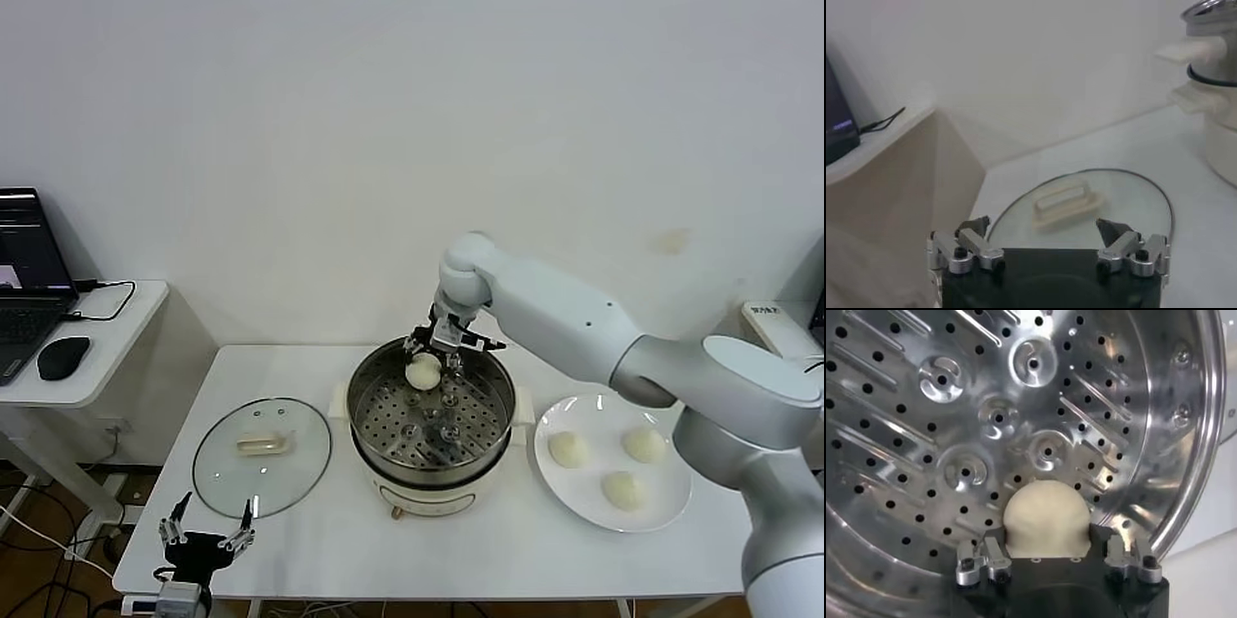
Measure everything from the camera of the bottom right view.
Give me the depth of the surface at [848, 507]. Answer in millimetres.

around 211mm

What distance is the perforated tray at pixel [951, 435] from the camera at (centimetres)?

around 22.0cm

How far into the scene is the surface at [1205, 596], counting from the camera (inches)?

around 15.8in

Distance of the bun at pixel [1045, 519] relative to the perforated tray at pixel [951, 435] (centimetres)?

around 10.1cm

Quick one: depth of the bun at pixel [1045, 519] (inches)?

around 8.9in

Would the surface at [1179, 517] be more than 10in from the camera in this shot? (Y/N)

N

